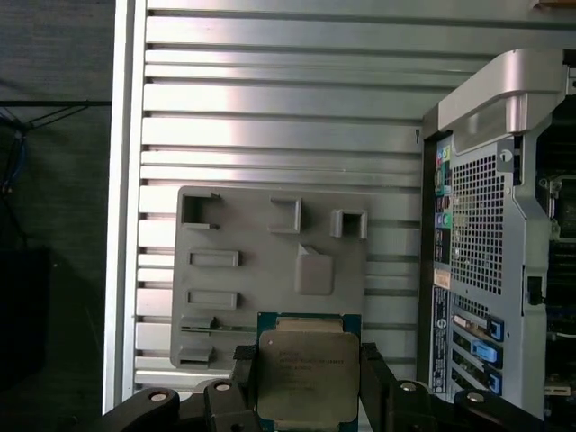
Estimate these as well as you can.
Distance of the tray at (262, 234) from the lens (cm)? Roughly 40.7 cm.
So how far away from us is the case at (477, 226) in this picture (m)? Roughly 0.312 m from the viewpoint.
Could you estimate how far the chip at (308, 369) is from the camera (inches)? The camera is 5.9 in from the chip at (308, 369).
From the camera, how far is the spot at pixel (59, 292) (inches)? About 49.3 in from the camera.
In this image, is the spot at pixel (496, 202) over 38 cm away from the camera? No
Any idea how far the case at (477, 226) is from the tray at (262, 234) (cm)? It's about 21.7 cm.
